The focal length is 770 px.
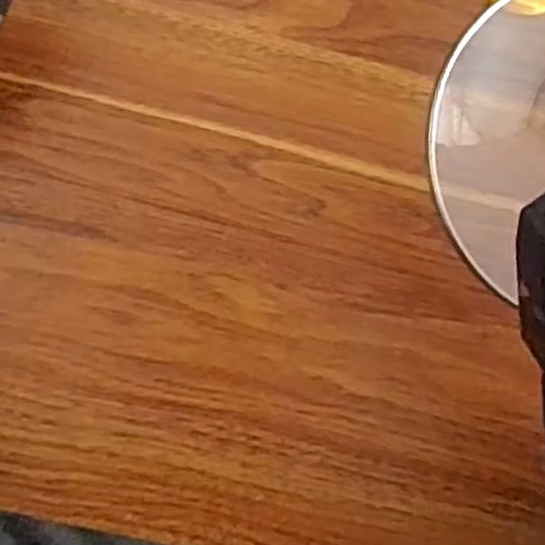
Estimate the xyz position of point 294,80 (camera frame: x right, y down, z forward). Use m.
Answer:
(0.010, -0.086, 0.339)

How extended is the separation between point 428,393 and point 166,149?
6.25 inches

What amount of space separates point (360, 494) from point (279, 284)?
97mm

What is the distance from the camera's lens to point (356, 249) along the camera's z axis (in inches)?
13.64

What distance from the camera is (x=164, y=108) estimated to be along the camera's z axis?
0.335 m

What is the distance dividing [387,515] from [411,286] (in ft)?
0.325

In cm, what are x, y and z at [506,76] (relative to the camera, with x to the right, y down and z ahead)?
(10.9, -9.1, 35.0)

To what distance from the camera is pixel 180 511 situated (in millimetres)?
344

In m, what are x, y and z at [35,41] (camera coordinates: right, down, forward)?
(-0.103, -0.100, 0.329)

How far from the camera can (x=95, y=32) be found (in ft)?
1.086

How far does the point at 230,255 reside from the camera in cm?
34.0

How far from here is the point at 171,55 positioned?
335 millimetres

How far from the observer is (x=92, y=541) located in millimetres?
420

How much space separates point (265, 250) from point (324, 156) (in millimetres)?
50

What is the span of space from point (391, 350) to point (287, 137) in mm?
105

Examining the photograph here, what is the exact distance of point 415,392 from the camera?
1.157ft

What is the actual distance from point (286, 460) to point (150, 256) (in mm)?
106

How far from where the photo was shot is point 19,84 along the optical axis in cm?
33.0
